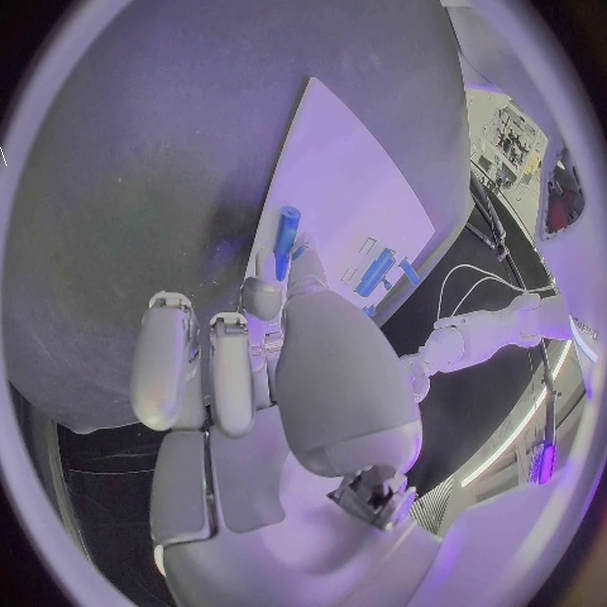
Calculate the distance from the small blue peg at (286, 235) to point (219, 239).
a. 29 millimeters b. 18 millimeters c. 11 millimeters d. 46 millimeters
d
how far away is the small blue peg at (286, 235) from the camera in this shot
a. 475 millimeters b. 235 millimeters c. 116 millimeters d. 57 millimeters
c
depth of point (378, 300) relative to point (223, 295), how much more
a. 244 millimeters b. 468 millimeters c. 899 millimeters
a
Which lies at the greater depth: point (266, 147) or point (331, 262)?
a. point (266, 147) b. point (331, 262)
b
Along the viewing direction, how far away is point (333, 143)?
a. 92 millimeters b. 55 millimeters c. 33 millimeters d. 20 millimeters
a
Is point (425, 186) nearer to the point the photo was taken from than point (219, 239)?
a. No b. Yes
a
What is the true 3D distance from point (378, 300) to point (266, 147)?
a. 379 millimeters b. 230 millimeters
a
